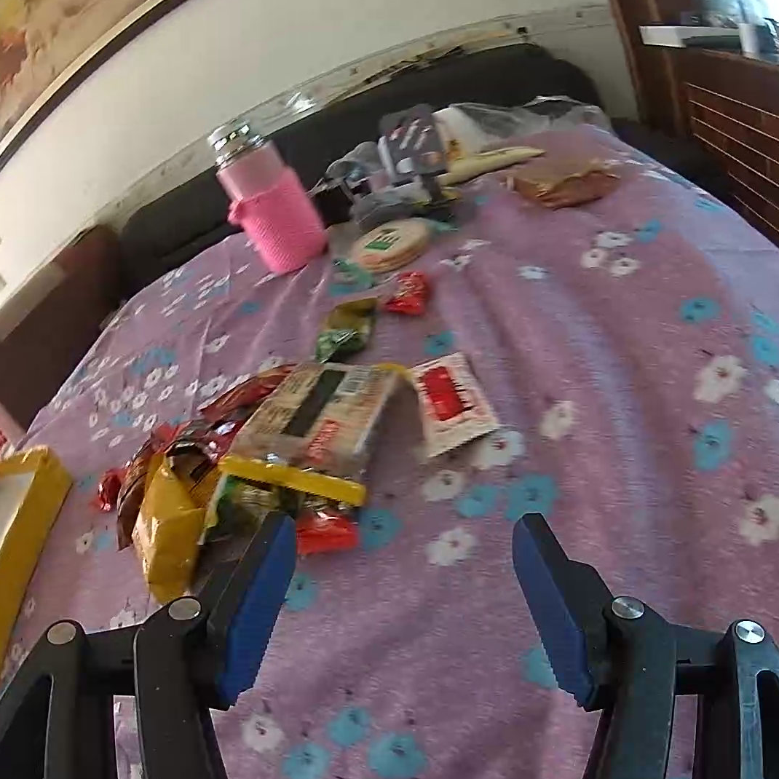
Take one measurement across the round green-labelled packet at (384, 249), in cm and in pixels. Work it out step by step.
True span ≈ 7.7 cm
Edges: (356, 262), (432, 228)
Apparent span = √((432 − 356)² + (262 − 228)²) = 83 px
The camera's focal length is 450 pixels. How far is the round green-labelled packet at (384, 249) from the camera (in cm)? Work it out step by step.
Depth = focal length × true span ÷ apparent span = 450 × 7.7 ÷ 83 = 41.7 cm
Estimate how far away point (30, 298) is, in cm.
117.3
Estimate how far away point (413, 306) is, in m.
0.320
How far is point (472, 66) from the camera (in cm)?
113.5
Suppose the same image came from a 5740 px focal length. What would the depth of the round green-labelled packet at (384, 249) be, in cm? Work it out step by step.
Depth = focal length × true span ÷ apparent span = 5740 × 7.7 ÷ 83 = 532.5 cm
